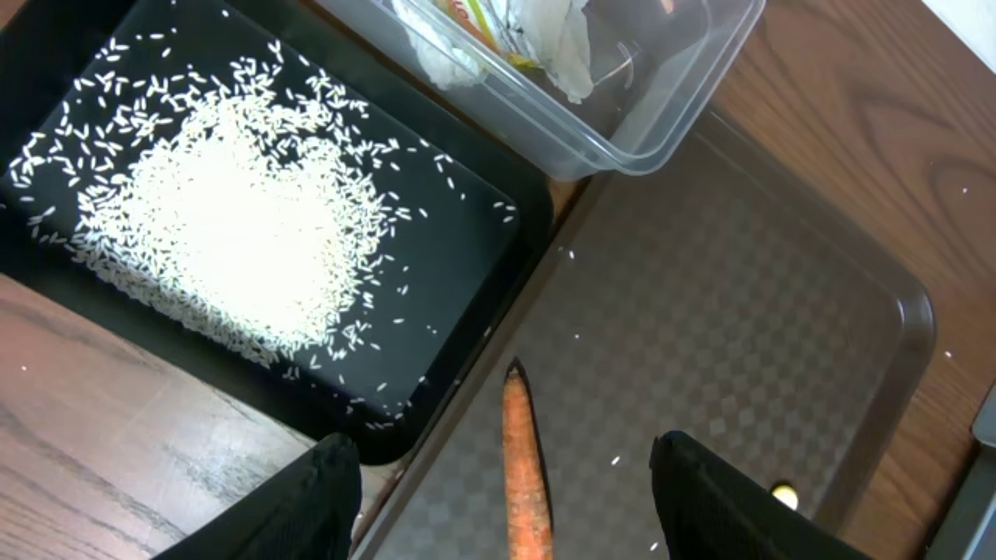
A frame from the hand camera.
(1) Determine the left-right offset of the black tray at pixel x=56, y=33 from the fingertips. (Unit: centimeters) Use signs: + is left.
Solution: 22.4
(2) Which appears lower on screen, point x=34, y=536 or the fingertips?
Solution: point x=34, y=536
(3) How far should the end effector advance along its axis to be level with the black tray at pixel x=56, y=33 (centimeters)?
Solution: 21.1
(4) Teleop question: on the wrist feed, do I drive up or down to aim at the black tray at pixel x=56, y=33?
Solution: up
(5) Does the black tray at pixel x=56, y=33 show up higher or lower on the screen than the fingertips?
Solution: higher
